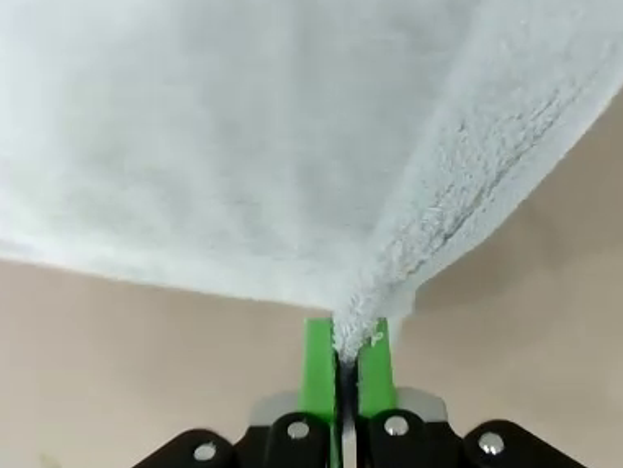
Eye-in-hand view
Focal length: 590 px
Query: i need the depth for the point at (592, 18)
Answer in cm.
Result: Around 18.0 centimeters
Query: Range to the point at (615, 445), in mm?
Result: Around 252 millimeters
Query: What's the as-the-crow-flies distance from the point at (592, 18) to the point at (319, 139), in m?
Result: Around 0.115 meters
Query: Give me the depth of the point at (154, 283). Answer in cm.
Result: Around 29.1 centimeters
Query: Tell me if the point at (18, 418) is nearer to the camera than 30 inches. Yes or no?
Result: Yes
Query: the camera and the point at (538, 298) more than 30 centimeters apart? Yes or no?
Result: No
